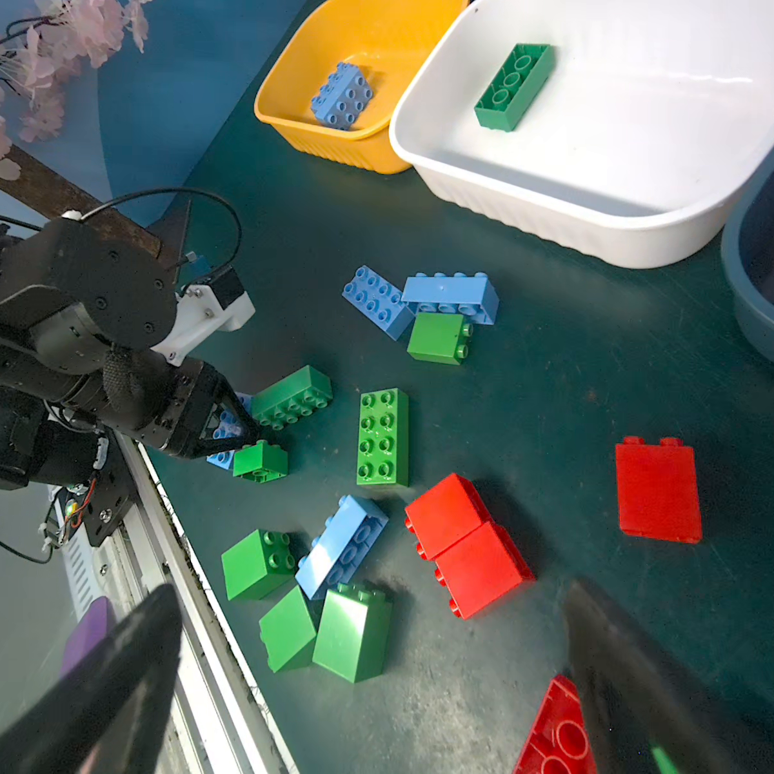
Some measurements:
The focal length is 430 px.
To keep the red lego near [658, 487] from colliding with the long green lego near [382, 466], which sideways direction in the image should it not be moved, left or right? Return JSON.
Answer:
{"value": "left"}
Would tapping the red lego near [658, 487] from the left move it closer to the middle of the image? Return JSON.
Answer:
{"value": "no"}
